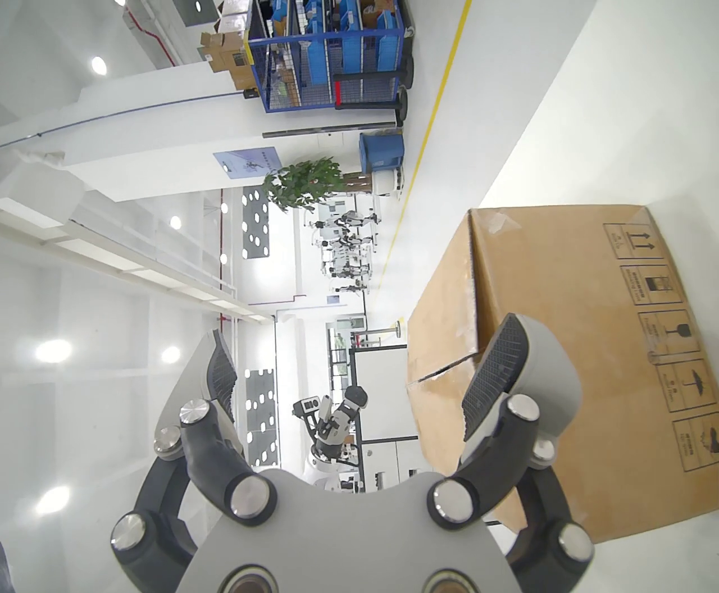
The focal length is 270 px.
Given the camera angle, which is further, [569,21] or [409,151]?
[409,151]

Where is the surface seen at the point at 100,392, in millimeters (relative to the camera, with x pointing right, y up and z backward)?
(-3948, -1437, -4171)

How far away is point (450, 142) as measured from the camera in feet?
6.982

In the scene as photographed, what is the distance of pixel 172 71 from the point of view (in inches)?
122.37

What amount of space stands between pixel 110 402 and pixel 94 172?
3486 mm

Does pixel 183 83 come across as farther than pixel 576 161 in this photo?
Yes

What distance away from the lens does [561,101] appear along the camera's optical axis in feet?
0.952

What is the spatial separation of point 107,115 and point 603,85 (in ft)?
15.568

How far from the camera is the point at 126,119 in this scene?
3058 millimetres

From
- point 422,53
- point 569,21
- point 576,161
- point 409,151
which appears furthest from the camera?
point 409,151

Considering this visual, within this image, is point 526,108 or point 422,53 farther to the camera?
point 422,53

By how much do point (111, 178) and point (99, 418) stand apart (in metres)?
3.551

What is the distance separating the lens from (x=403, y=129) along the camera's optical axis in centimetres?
359.2

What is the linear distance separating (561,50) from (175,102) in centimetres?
385.5

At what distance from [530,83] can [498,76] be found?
1.072 ft

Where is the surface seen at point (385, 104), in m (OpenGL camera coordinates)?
(0.401, 2.395, -3.252)

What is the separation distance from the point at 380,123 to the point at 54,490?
6.239 meters

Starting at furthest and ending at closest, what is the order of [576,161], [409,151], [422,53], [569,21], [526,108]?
1. [409,151]
2. [422,53]
3. [526,108]
4. [569,21]
5. [576,161]

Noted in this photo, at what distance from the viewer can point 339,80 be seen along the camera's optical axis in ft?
10.092

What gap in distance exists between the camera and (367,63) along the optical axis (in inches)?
119.22

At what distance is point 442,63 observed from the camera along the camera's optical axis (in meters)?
2.103

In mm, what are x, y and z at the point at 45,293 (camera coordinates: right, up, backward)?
(-4310, 101, -3621)

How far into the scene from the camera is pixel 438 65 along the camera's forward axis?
2174 mm
